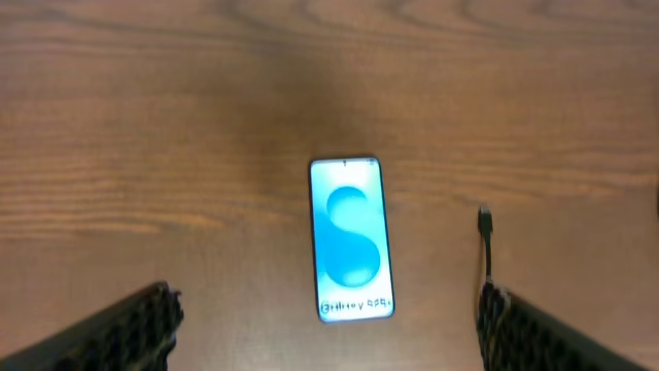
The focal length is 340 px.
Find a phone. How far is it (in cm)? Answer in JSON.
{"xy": [346, 190], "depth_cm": 34.2}
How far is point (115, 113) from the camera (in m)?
0.345
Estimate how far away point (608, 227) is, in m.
0.370
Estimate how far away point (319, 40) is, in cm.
38.6
